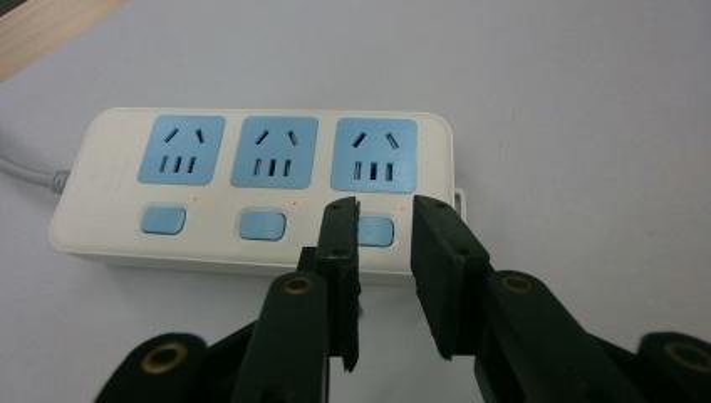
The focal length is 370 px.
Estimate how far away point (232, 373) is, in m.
0.065
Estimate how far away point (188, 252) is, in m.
0.142
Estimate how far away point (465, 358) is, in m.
0.148
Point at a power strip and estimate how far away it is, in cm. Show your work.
Position in the image: (203, 187)
Opposite edges: (65, 189), (454, 199)
Apparent span = sqrt((454 - 65)^2 + (199 - 189)^2) = 389 px
Real span ≈ 16.6 cm
Distance = focal length * real span / apparent span = 370 * 16.6 / 389 = 15.8 cm
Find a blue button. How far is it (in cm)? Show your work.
Position in the image: (163, 219)
Opposite edges: (163, 207), (163, 234)
Apparent span = 234 - 207 = 27 px
Real span ≈ 1.1 cm
Distance = focal length * real span / apparent span = 370 * 1.1 / 27 = 15.1 cm
